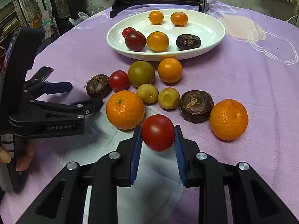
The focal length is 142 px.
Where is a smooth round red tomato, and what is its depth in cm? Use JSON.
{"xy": [157, 133], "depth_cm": 10.5}
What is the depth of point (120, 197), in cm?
11.1
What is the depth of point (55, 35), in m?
1.396
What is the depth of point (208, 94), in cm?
15.9
